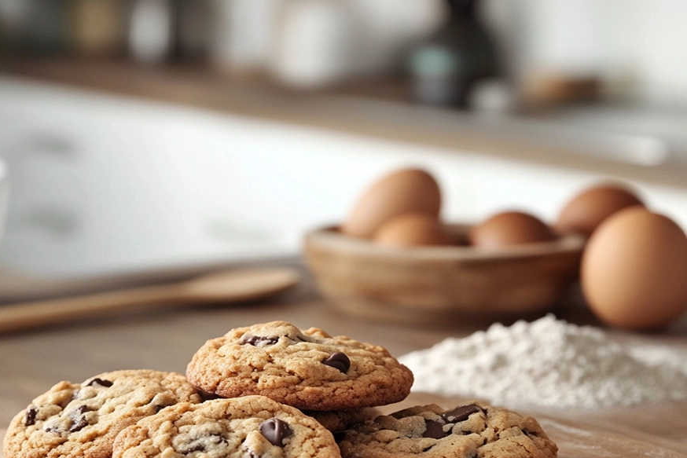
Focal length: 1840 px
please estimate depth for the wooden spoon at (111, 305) The wooden spoon at (111, 305) sits about 1.037m away.
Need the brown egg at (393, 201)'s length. Approximately 0.062m.
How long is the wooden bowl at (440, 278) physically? Probably 0.143m.
